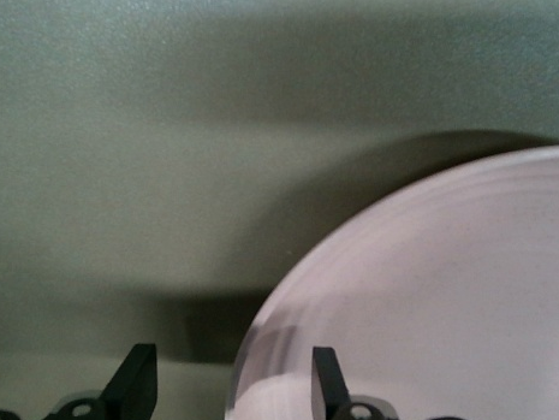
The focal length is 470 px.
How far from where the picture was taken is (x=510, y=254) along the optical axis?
6.10 inches

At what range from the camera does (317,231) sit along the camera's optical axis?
0.514ft

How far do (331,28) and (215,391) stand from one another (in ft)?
0.45

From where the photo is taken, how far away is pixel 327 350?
0.15m

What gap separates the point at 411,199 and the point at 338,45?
0.163ft

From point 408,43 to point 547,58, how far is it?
0.04 metres

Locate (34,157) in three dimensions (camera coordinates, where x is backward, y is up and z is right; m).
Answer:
(-0.148, 0.017, -0.080)

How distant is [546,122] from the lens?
0.469ft

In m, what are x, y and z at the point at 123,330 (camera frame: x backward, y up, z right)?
(-0.171, -0.045, -0.058)

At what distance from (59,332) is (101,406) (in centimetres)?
6.8

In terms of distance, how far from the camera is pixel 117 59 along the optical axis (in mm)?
137

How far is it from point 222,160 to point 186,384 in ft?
0.30

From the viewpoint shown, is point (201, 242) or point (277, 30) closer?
point (277, 30)

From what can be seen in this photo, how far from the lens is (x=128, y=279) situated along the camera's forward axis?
16.4cm

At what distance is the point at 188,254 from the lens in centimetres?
16.0

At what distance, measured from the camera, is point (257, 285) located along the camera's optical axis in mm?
164

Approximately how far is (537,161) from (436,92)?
0.04 metres

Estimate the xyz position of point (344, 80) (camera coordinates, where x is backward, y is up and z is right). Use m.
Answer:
(-0.139, 0.039, 0.019)

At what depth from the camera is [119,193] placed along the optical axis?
152mm

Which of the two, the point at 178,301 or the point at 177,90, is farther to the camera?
the point at 178,301
